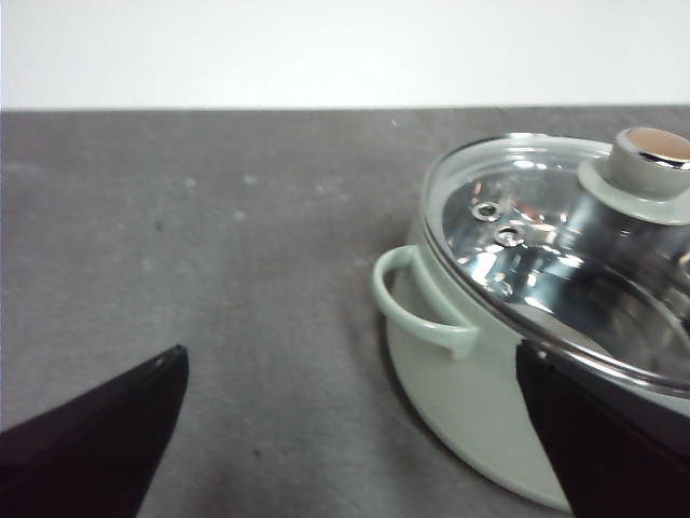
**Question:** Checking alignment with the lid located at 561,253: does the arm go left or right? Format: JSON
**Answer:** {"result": "right"}

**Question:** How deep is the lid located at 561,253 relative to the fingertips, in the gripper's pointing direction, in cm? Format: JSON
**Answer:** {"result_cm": 27.6}

